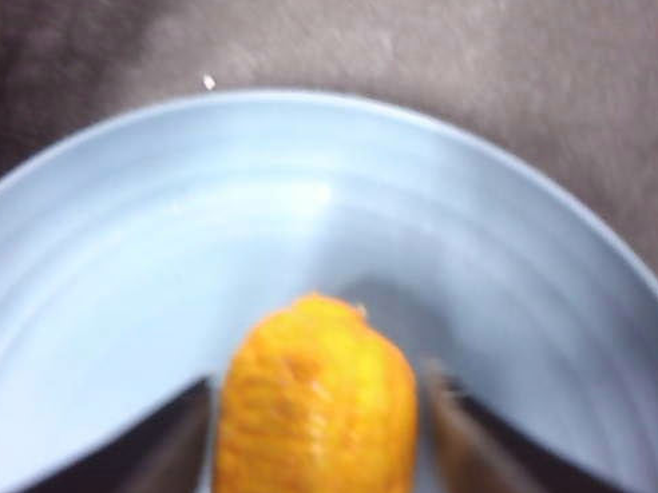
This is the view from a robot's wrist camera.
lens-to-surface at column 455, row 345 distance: 14.2 cm
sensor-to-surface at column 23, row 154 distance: 17.6 cm
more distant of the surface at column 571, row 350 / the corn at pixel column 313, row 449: the surface at column 571, row 350
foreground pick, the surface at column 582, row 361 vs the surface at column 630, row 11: the surface at column 582, row 361
